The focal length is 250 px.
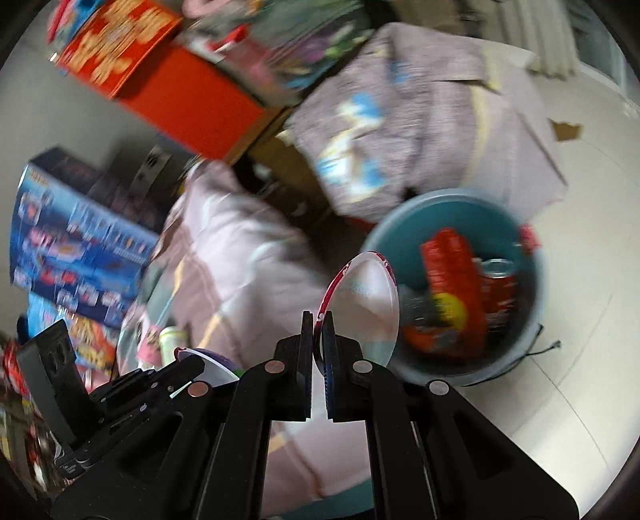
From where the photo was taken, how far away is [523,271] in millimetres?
226

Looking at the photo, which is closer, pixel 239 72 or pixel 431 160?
pixel 431 160

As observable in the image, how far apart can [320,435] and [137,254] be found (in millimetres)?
625

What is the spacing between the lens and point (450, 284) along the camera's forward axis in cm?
33.0

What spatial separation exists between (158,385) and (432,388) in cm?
18.6

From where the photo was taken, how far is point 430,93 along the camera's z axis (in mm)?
259

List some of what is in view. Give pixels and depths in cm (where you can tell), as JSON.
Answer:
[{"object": "red wrapper", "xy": [452, 276], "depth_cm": 32.5}, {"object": "bin", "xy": [384, 236], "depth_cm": 31.5}, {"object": "red box", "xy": [180, 92], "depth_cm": 42.6}, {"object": "clear plastic lid", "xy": [366, 304]}, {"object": "red can", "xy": [498, 284], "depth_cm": 25.3}]

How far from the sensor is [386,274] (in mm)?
133

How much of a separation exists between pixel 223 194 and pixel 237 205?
0.052 m

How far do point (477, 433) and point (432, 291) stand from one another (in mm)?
349

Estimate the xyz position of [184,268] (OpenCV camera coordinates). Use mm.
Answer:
(-280, 22, 470)

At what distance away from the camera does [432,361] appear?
0.281m

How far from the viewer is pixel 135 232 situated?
0.504 m

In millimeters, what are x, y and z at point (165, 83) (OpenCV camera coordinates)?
(-358, -416, 390)

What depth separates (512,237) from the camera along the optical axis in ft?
0.748

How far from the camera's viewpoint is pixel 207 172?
0.508 m

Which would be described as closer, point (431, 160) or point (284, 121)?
point (431, 160)

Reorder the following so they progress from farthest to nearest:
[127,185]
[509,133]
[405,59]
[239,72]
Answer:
1. [127,185]
2. [239,72]
3. [405,59]
4. [509,133]
